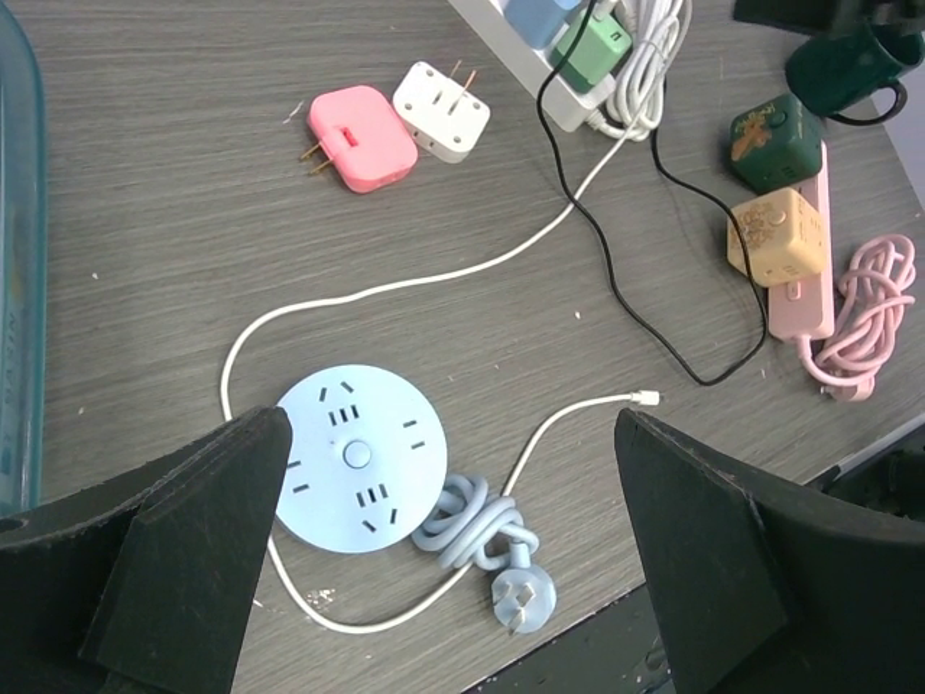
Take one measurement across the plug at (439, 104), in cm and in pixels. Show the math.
Actual size ≈ 6.3 cm
Endpoints: (403, 81), (481, 130)
Size in the image = √((481 - 403)² + (130 - 81)²) = 92 px
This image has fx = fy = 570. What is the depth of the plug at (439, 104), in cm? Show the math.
Distance from the camera = focal length × actual size / size in the image = 570 × 6.3 / 92 = 39.0 cm
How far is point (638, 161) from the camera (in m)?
0.482
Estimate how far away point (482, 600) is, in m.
0.341
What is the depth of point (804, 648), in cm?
7.0
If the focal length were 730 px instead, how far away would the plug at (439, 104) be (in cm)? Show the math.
Distance from the camera = focal length × actual size / size in the image = 730 × 6.3 / 92 = 50.0 cm
